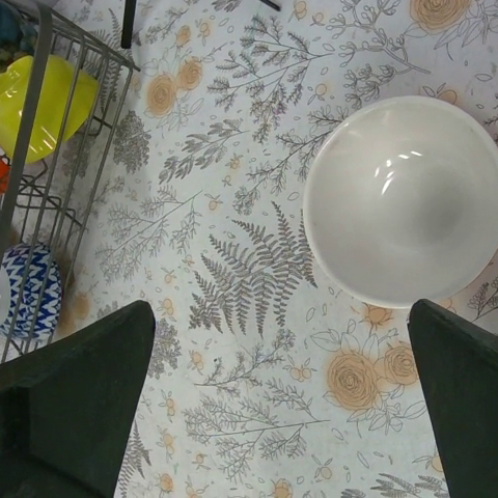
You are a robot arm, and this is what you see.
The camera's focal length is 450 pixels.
Is the white-inside bowl at pixel (406, 194) on the right-hand or left-hand side of the yellow-green bowl at pixel (8, 88) in this picture? Right.
To get to the white-inside bowl at pixel (406, 194), does the yellow-green bowl at pixel (8, 88) need to travel up or down in the frame? Down.
